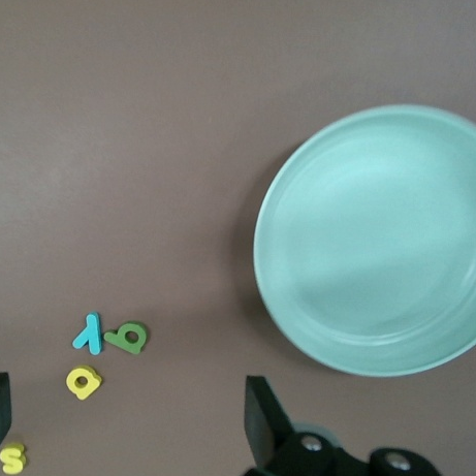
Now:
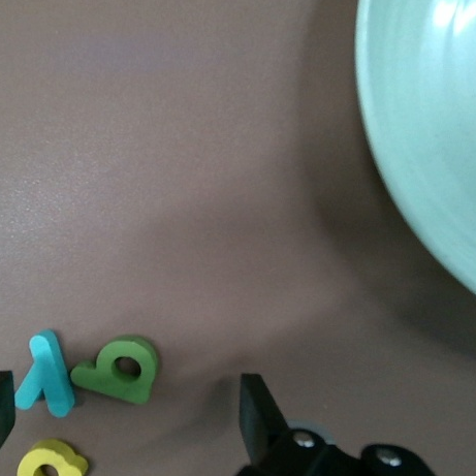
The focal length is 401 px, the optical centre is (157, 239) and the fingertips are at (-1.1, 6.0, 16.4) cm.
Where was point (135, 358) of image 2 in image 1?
[136, 332]
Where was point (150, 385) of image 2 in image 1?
[141, 346]
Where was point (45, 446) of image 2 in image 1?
[83, 367]
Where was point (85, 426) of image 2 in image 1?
[105, 361]
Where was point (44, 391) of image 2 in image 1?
[89, 341]
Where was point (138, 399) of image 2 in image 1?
[135, 351]
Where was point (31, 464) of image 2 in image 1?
[75, 375]
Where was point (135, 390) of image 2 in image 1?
[134, 347]
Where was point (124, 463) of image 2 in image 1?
[121, 381]
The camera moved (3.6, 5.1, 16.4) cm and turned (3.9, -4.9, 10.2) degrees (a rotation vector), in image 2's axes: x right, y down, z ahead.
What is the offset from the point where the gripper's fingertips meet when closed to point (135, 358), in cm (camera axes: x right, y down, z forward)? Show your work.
In image 1: (136, 332)
Lens distortion: small
With the camera's turn undone = (136, 332) rotated by (-3.9, 4.9, -10.2) degrees = (190, 360)
Parallax in x = 190 - 135 = 55 px
Pixels from centre = 190 - 157 = 33 px
Depth = (focal length * move right - pixels from centre * move ahead) / parallax = (401 * 3.6 - 33 * 16.4) / 55 = (1443.6 - 541.2) / 55 = 902.4 / 55 = 16.4 cm
Right of the camera = (x - centre x) * depth / focal length = (135 - 157) * 16.4 / 401 = -0.9 cm
Down from the camera = (y - centre y) * depth / focal length = (358 - 239) * 16.4 / 401 = 4.9 cm
From the fingertips = (right, down, depth) - fingertips = (-0.9, 4.9, 16.4) - (-1.1, 6.0, 16.4) = (0.2, -1.1, 0.0) cm
Is that point where the fingertips would close? maybe
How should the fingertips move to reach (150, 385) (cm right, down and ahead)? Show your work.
In image 1: (141, 346)
Lens distortion: small
With the camera's turn undone = (141, 346) rotated by (-3.9, 4.9, -10.2) degrees = (197, 374)
Parallax in x = 197 - 150 = 47 px
Pixels from centre = 197 - 157 = 40 px
Depth = (focal length * move right - pixels from centre * move ahead) / parallax = (401 * 3.6 - 40 * 16.4) / 47 = (1443.6 - 656) / 47 = 787.6 / 47 = 16.8 cm
Right of the camera = (x - centre x) * depth / focal length = (150 - 157) * 16.8 / 401 = -0.3 cm
Down from the camera = (y - centre y) * depth / focal length = (385 - 239) * 16.8 / 401 = 6.1 cm
From the fingertips = (right, down, depth) - fingertips = (-0.3, 6.1, 16.8) - (-1.1, 6.0, 16.4) = (0.8, 0.1, 0.4) cm
Is that point where the fingertips would close? yes
